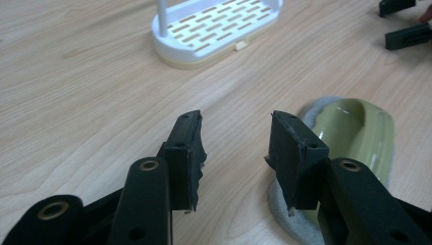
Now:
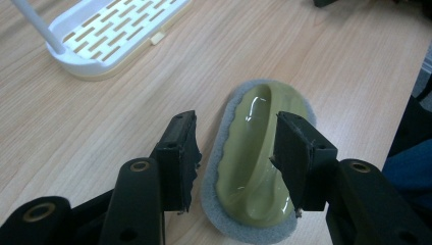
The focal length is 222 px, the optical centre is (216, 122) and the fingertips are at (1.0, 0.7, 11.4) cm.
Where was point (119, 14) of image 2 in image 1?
[212, 19]
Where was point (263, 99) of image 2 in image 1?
[346, 112]
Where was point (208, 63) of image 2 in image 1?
[284, 76]
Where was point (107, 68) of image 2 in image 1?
[196, 59]
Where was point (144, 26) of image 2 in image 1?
[232, 32]
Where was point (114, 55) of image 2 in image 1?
[204, 50]
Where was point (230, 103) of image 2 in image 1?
[310, 112]
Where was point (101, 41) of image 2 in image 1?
[194, 36]
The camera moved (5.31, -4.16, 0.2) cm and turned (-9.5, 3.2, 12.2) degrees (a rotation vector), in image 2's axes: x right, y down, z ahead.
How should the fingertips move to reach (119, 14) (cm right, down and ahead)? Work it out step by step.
Match in image 1: (212, 19)
Lens distortion: small
With the camera's turn undone = (212, 19) rotated by (9.5, -3.2, -12.2) degrees = (170, -25)
Disparity in x = 170 - 119 = 51 px
Pixels from centre = 170 - 216 = -46 px
Depth = (focal length * move right - pixels from centre * move ahead) / disparity = (222 * 5.31 - (-46) * 0.2) / 51 = (1178.82 - (-9.2)) / 51 = 1188.02 / 51 = 23.3 cm
Right of the camera = (x - centre x) * depth / focal length = (119 - 216) * 23.3 / 222 = -10.2 cm
Down from the camera = (y - centre y) * depth / focal length = (14 - 122) * 23.3 / 222 = -11.3 cm
Offset = (right, down, depth) - fingertips = (-10.2, -11.3, 23.3) - (1.0, 0.7, 11.4) = (-11.2, -12.0, 11.9) cm
Is that point where the fingertips would close? no
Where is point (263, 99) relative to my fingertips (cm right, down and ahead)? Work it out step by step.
Match in image 1: (346, 112)
Lens distortion: small
With the camera's turn undone = (346, 112) rotated by (9.5, -3.2, -12.2) degrees = (325, 49)
Disparity in x = 325 - 263 = 62 px
Pixels from centre = 325 - 216 = 109 px
Depth = (focal length * move right - pixels from centre * move ahead) / disparity = (222 * 5.31 - 109 * 0.2) / 62 = (1178.82 - 21.8) / 62 = 1157.02 / 62 = 18.7 cm
Right of the camera = (x - centre x) * depth / focal length = (263 - 216) * 18.7 / 222 = 4.0 cm
Down from the camera = (y - centre y) * depth / focal length = (99 - 122) * 18.7 / 222 = -1.9 cm
Offset = (right, down, depth) - fingertips = (4.0, -1.9, 18.7) - (1.0, 0.7, 11.4) = (3.0, -2.6, 7.3) cm
Is that point where the fingertips would close? no
